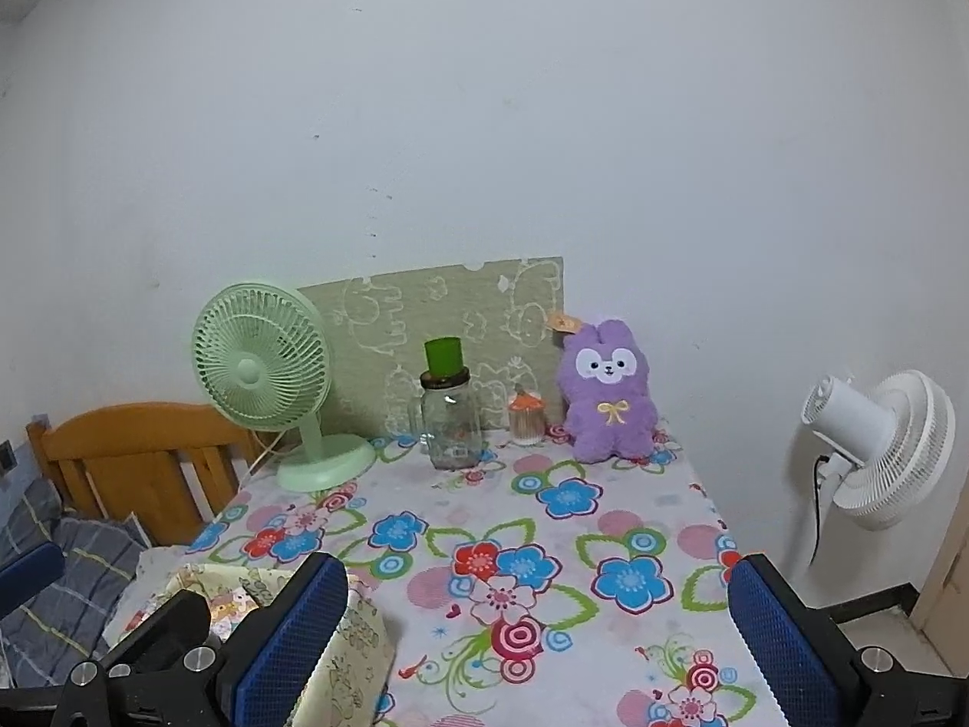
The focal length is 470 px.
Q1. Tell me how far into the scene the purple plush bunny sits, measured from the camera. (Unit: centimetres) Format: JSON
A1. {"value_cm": 67.5}

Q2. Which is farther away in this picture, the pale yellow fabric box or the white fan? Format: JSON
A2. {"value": "white fan"}

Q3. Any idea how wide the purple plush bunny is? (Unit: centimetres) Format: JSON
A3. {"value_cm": 12.7}

